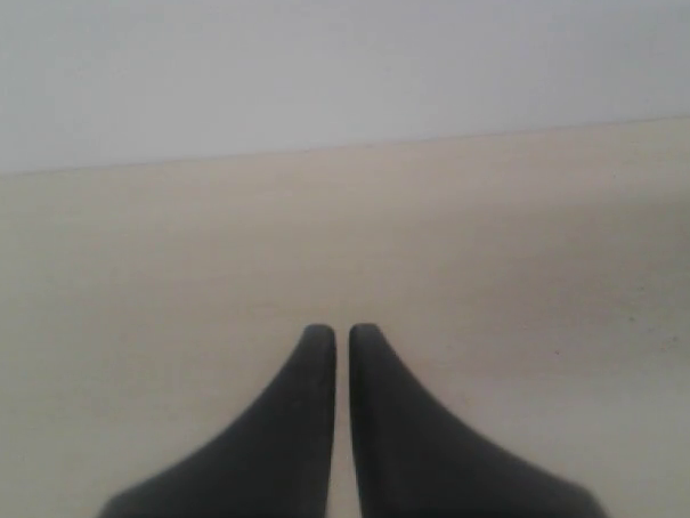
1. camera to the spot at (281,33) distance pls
About 24.0 inches
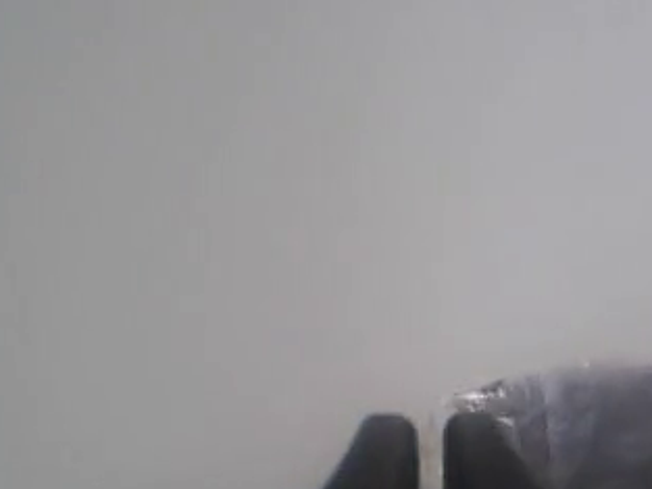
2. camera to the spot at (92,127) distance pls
About 27.3 inches
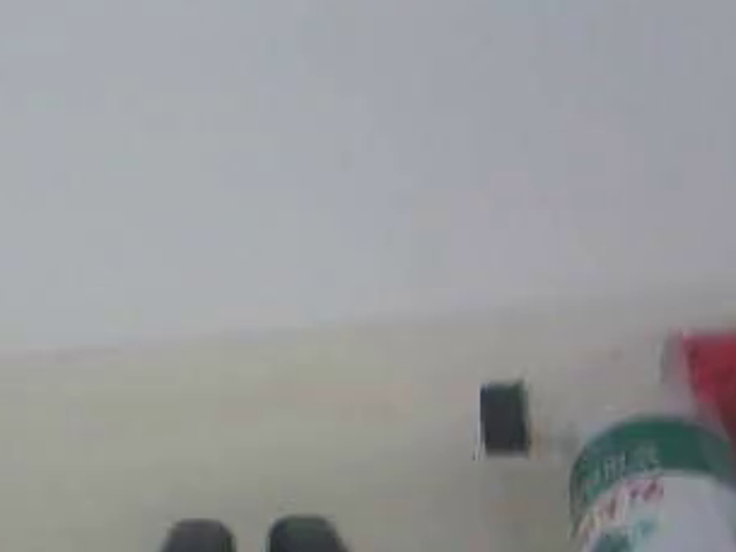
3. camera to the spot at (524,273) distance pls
About 27.8 inches
